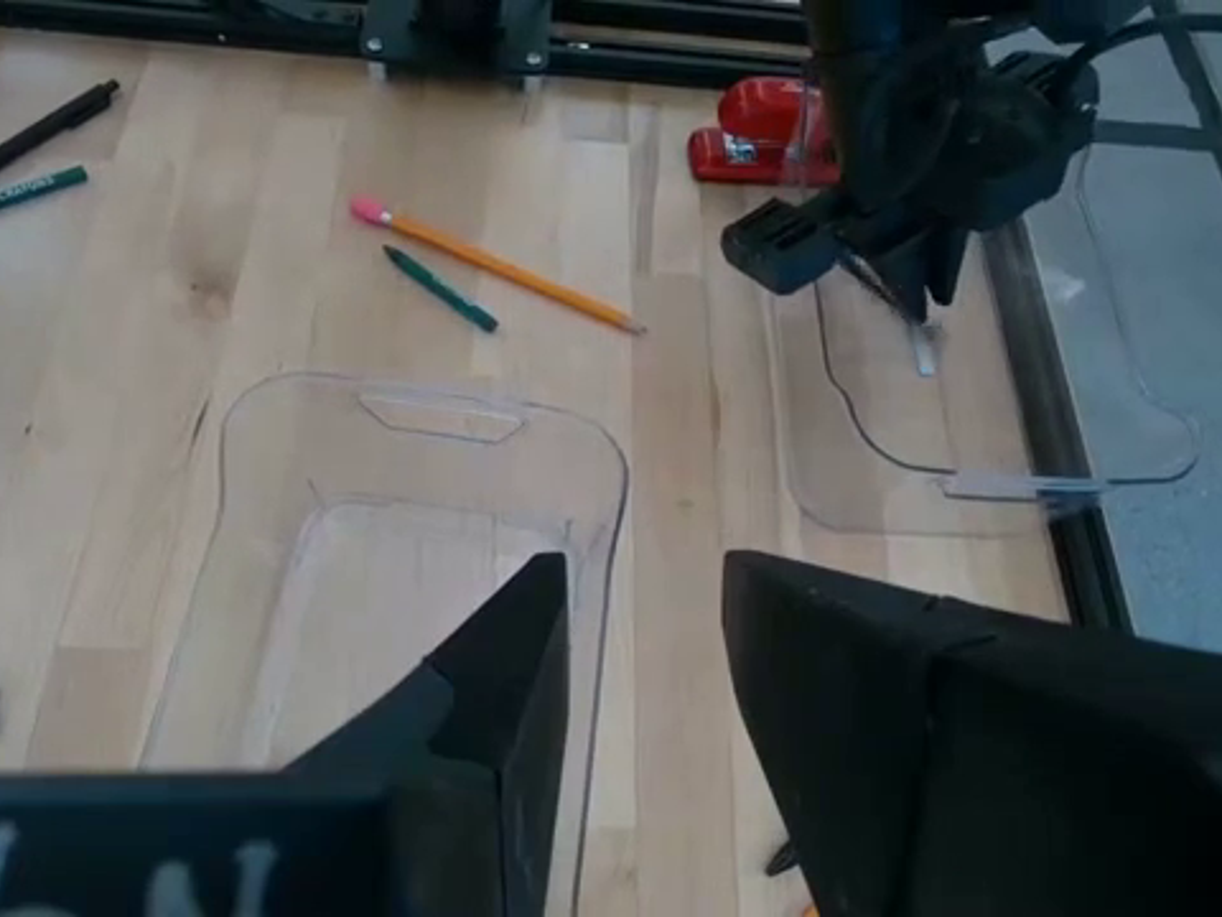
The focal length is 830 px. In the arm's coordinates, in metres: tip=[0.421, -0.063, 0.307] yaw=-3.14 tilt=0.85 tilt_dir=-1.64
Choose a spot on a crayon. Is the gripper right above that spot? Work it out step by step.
Crayon: at (441, 289)
Where the gripper would land: (540, 809)
Offset right in the picture ≈ -0.068 m
Offset up in the picture ≈ 0.287 m
Picture right, in the arm's axes = (cos(yaw), sin(yaw)) = (cos(-3.14), sin(-3.14)) = (-1.000, -0.002)
Picture up, in the arm's axes = (-sin(yaw), cos(yaw)) = (0.002, -1.000)
Move = offset right · picture right + offset up · picture up = -0.068 · (-1.000, -0.002) + 0.287 · (0.002, -1.000) = (0.069, -0.287) m
New position = tip + move = (0.421, -0.063) + (0.069, -0.287) = (0.490, -0.350) m
Distance to move = √(0.069² + (-0.287)²) = 0.295 m
Lined up (within 0.02 m)? 0.295 ≥ 0.02, so no
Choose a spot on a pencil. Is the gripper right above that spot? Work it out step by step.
Pencil: at (507, 271)
Where the gripper would land: (540, 809)
Offset right in the picture ≈ -0.029 m
Offset up in the picture ≈ 0.303 m
Picture right, in the arm's axes = (cos(yaw), sin(yaw)) = (cos(-3.14), sin(-3.14)) = (-1.000, -0.002)
Picture up, in the arm's axes = (-sin(yaw), cos(yaw)) = (0.002, -1.000)
Move = offset right · picture right + offset up · picture up = -0.029 · (-1.000, -0.002) + 0.303 · (0.002, -1.000) = (0.030, -0.303) m
New position = tip + move = (0.421, -0.063) + (0.030, -0.303) = (0.451, -0.366) m
Distance to move = √(0.030² + (-0.303)²) = 0.304 m
Lined up (within 0.02 m)? 0.304 ≥ 0.02, so no
